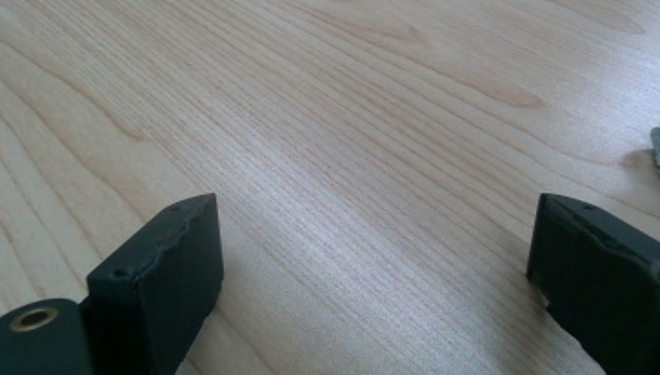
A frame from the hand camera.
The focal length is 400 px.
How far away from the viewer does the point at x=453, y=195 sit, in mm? 112 mm
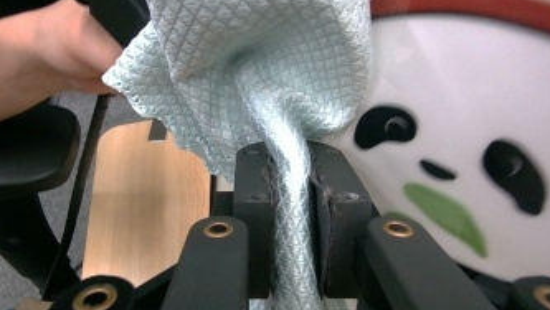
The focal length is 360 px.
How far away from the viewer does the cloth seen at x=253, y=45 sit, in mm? 84 mm
